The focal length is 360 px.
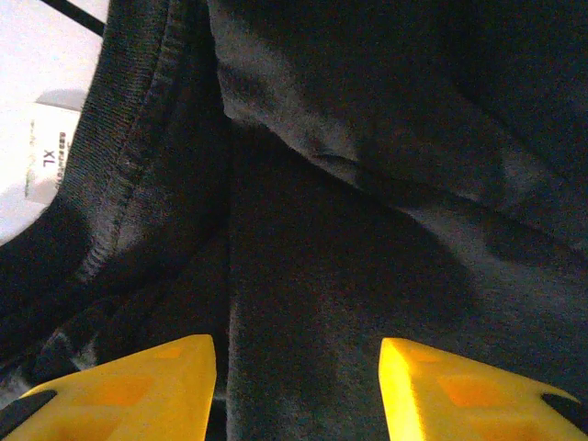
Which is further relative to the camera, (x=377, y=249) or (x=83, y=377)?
(x=377, y=249)

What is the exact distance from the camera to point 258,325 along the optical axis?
0.363 ft

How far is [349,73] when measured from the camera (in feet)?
0.332

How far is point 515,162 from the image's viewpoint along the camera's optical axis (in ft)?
0.344

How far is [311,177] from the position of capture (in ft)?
0.391

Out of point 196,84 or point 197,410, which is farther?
point 196,84

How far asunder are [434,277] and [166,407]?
0.280 feet

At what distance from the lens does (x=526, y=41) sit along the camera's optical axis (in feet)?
0.354

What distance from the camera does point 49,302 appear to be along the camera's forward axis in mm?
111

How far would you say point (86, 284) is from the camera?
0.363 ft

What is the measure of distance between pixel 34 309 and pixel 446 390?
0.382 ft

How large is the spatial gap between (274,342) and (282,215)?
1.54 inches

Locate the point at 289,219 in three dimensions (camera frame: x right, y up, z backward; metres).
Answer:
(-0.001, 0.001, -0.116)

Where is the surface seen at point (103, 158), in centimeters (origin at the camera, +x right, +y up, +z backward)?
(-5.4, 1.8, -10.3)

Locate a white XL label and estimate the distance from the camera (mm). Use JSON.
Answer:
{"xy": [46, 165], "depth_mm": 112}

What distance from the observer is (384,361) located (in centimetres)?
9.0

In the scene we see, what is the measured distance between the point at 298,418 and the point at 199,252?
0.059m

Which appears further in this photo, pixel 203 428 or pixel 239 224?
pixel 239 224
